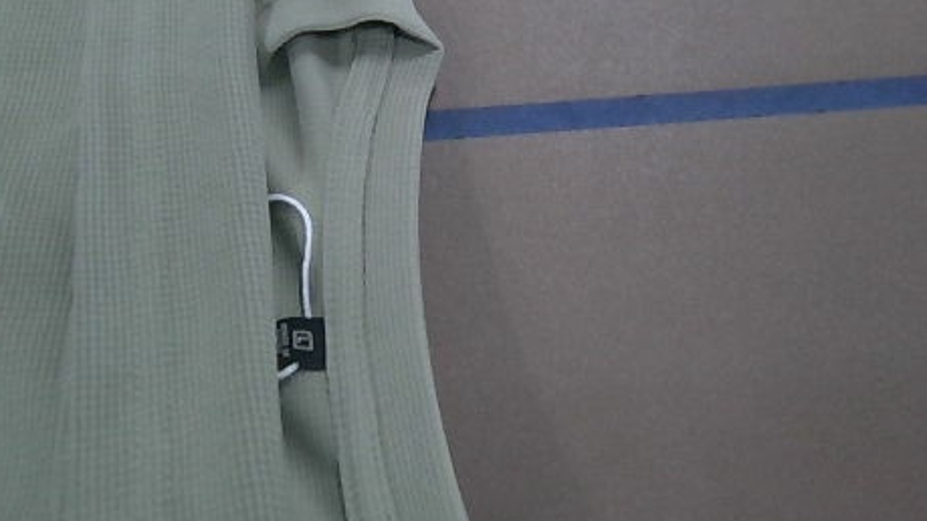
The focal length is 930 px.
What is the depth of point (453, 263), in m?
0.24
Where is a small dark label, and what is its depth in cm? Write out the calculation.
Location: (301, 344)
Endpoints: (300, 318), (300, 368)
Size in the image = 368 - 318 = 50 px
Actual size ≈ 1.3 cm
Distance from the camera = focal length × actual size / size in the image = 930 × 1.3 / 50 = 24.2 cm
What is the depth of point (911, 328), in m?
0.24
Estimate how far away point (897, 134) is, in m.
0.26
